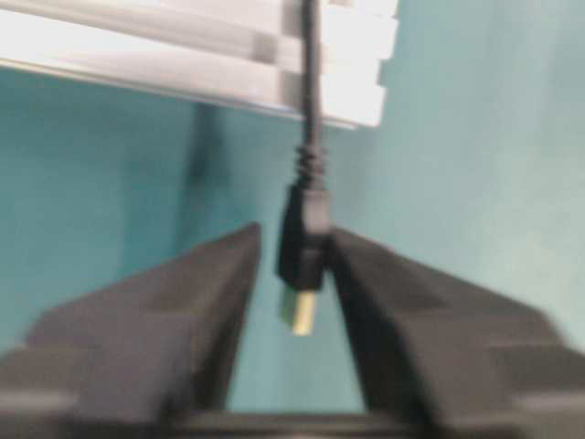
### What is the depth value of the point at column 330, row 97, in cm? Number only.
15.9

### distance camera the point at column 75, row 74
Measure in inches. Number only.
6.1

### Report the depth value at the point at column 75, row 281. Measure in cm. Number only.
17.8

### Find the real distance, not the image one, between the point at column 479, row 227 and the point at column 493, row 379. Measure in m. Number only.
0.142

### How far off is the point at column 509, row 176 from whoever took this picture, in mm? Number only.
201

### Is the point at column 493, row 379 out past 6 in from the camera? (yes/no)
no

